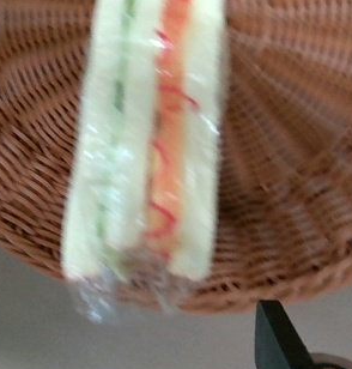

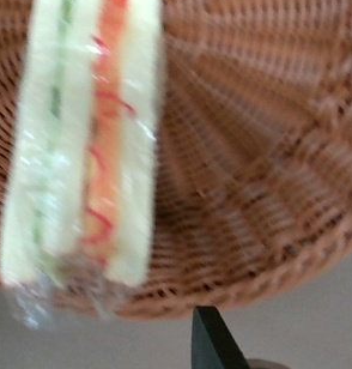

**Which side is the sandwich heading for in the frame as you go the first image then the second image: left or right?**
Left.

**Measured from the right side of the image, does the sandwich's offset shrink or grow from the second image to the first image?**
Shrink.

